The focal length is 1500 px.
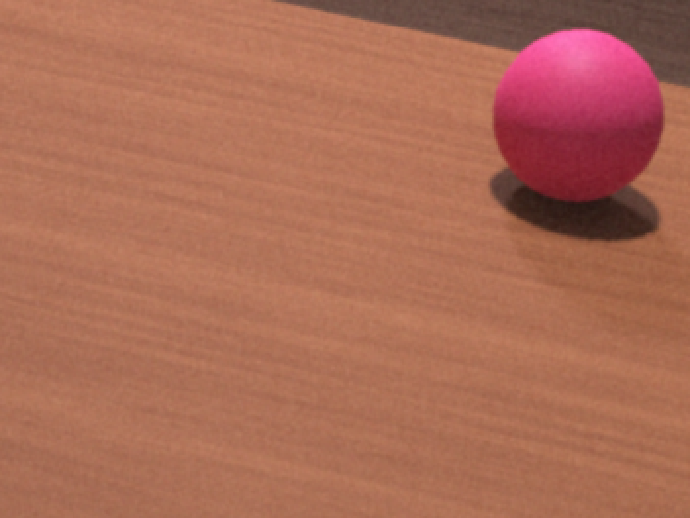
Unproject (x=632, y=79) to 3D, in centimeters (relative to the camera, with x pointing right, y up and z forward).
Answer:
(10.8, 6.7, 55.9)

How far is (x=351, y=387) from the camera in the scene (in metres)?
0.454

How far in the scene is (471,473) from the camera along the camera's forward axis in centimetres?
42.3

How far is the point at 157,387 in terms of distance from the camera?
44.0cm

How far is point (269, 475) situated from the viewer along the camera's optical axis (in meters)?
0.410

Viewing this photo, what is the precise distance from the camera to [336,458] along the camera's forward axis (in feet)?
1.382

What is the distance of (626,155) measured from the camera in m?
0.561

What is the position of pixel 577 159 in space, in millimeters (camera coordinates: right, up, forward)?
(87, 37, 559)

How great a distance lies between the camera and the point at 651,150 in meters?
0.571

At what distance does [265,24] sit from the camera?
28.57 inches

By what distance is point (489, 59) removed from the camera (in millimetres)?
727

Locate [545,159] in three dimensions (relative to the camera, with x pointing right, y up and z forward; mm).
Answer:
(76, 37, 563)

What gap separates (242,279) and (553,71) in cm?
14.7
